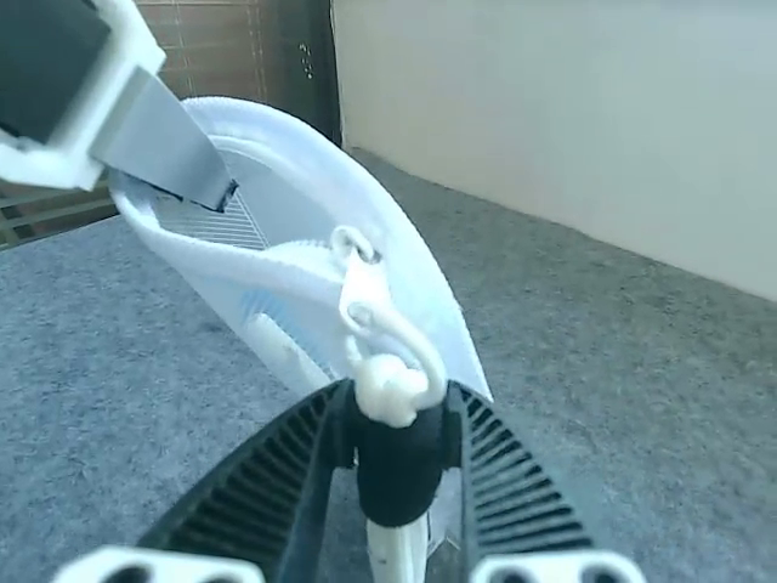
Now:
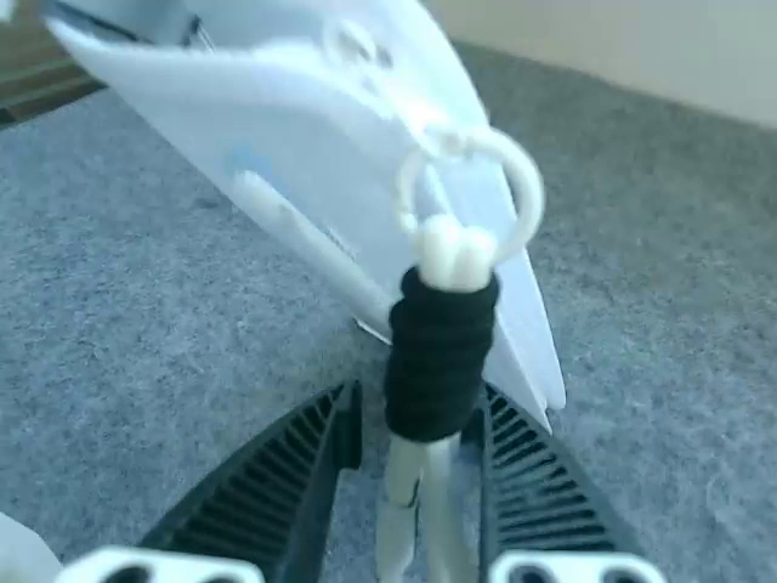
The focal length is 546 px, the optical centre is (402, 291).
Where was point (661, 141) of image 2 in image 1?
[638, 295]
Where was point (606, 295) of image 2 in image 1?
[589, 442]
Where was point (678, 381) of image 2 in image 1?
[659, 536]
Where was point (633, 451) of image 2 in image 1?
out of view
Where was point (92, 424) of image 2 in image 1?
[70, 548]
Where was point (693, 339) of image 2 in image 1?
[673, 492]
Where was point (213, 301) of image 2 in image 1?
[207, 425]
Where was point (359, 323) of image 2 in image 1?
hidden
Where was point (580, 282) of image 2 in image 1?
[565, 427]
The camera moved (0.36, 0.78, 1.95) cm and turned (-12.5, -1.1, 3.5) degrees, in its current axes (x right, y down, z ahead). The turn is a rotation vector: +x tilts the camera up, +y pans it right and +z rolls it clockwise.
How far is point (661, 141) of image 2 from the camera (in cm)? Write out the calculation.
In image 1: (638, 295)
Lens distortion: small
With the camera's turn undone = (638, 295) rotated by (12.5, 1.1, -3.5) degrees = (653, 158)
Parallax in y = 158 − 141 = 17 px
Pixels from centre = 158 − 291 = -133 px
Depth = (focal length × move down − pixels from centre × move ahead) / parallax = (546 × 0.78 − (-133) × 1.95) / 17 = (425.88 − (-259.35)) / 17 = 685.23 / 17 = 40.3 cm
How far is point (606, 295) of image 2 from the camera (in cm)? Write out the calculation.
In image 1: (589, 442)
Lens distortion: small
With the camera's turn undone = (589, 442) rotated by (12.5, 1.1, -3.5) degrees = (600, 308)
Parallax in y = 308 − 295 = 13 px
Pixels from centre = 308 − 291 = 17 px
Depth = (focal length × move down − pixels from centre × move ahead) / parallax = (546 × 0.78 − 17 × 1.95) / 13 = (425.88 − 33.15) / 13 = 392.73 / 13 = 30.2 cm
